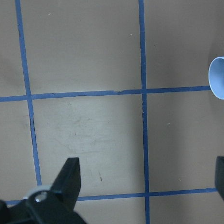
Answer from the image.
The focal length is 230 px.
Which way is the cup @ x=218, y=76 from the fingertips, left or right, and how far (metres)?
Right by 0.16 metres
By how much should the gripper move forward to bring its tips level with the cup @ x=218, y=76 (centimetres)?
31 centimetres
